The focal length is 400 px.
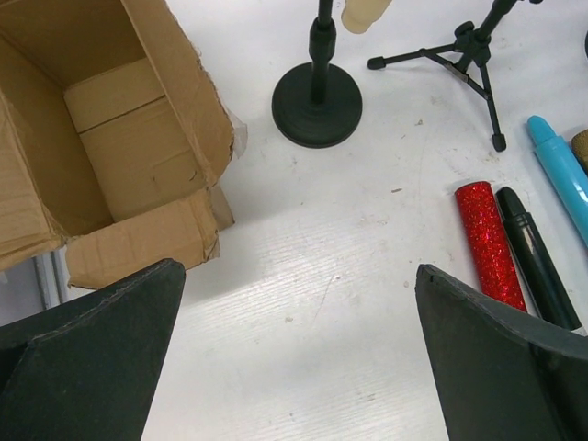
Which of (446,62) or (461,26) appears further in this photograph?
(446,62)

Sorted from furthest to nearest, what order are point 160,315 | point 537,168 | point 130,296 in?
1. point 537,168
2. point 160,315
3. point 130,296

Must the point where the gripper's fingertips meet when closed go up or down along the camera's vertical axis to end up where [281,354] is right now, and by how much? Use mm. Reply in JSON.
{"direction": "down", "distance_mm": 127}

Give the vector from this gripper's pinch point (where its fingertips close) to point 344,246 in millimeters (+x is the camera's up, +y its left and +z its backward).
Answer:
(-11, -56, -306)

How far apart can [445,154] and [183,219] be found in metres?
0.32

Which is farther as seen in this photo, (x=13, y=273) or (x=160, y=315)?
(x=13, y=273)

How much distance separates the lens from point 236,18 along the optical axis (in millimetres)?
522

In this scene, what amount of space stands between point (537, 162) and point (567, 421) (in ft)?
1.62

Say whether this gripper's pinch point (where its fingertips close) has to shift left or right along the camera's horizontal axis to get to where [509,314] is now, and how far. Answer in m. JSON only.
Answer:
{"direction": "right", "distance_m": 0.049}

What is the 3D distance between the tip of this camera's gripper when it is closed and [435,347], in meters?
0.06

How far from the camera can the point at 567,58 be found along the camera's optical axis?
0.50 m

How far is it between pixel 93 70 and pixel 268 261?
0.31 metres

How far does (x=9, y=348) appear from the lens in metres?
0.07

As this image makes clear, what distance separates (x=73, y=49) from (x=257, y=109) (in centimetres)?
21.1

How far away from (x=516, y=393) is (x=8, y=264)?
1.136 feet

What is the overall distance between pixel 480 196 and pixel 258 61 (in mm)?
316

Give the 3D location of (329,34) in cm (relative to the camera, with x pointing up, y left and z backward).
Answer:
(16.3, -3.1, -34.8)

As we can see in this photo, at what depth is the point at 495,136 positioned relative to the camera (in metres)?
0.46

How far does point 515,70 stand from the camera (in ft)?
1.63

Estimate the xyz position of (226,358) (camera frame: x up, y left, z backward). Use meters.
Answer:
(-0.150, 0.073, -0.433)

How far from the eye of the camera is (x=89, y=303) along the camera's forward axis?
10.0 centimetres

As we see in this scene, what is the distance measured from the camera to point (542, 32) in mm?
507

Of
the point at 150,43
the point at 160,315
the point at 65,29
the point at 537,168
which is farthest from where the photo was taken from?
the point at 537,168

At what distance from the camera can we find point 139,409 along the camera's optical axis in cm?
11.6

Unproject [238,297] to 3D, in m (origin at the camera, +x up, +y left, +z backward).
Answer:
(-0.086, 0.062, -0.447)

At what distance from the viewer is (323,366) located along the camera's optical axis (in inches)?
16.86

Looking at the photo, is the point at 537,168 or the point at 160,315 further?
the point at 537,168
